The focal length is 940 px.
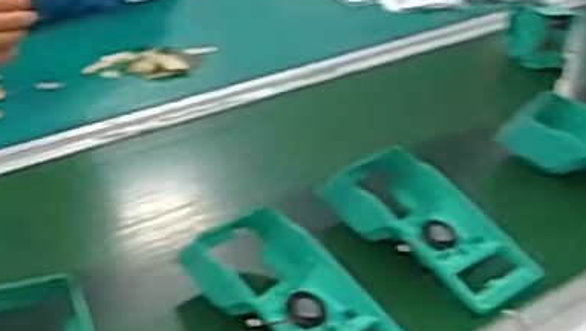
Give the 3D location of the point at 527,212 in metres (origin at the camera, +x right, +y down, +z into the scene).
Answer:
(0.252, 0.050, 1.025)

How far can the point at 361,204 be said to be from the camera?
0.81m

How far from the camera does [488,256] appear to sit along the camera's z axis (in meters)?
0.81

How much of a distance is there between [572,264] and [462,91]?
36.2cm

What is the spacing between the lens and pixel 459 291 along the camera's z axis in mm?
754

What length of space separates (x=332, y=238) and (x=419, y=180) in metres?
0.10

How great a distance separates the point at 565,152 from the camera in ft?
3.08

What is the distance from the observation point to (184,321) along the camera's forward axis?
73.0 centimetres

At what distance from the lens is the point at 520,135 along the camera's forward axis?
960 mm

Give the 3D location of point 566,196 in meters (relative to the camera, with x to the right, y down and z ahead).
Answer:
(0.284, 0.032, 0.986)

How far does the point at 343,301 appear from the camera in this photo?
721 mm

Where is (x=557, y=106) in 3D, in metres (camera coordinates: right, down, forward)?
(0.274, -0.061, 0.984)

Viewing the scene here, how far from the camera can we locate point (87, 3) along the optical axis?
1329 millimetres

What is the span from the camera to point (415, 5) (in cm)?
138.6

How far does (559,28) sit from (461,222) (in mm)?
431

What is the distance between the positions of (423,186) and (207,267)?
0.24 metres

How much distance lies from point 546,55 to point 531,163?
255mm

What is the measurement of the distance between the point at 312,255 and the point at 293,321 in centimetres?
6.7
